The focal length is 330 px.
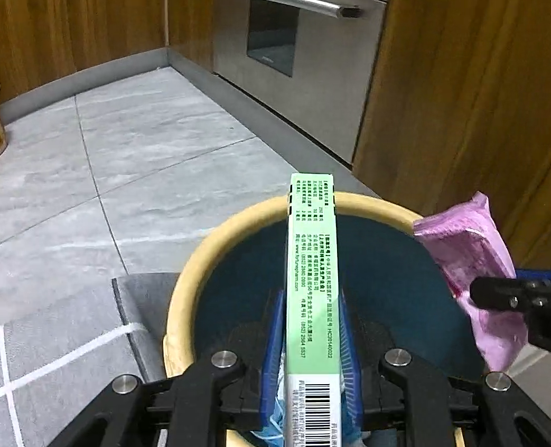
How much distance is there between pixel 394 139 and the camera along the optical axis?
0.485m

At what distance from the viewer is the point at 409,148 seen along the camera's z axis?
46.6cm

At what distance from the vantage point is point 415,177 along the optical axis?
0.478 meters

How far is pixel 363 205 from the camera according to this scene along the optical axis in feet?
0.981

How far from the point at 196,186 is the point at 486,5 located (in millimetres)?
649

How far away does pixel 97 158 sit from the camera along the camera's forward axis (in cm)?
78.6

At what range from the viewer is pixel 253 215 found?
28.1 cm

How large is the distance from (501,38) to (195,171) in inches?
26.49

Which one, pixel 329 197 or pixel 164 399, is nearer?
pixel 164 399

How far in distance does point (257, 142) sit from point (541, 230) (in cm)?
70.2

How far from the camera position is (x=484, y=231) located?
0.155 meters

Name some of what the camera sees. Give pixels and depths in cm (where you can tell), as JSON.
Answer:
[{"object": "grey checked cloth", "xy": [32, 348]}, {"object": "crumpled pink wrapper", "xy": [476, 253], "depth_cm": 15.9}]

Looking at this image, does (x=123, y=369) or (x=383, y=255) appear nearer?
(x=123, y=369)

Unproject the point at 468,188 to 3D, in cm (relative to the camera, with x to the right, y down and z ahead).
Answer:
(27.2, -4.9, 40.2)

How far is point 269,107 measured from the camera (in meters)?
0.772

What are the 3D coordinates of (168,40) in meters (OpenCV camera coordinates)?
(-0.474, -0.772, 1.178)

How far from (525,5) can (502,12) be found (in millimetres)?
33

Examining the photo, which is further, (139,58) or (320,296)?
(139,58)
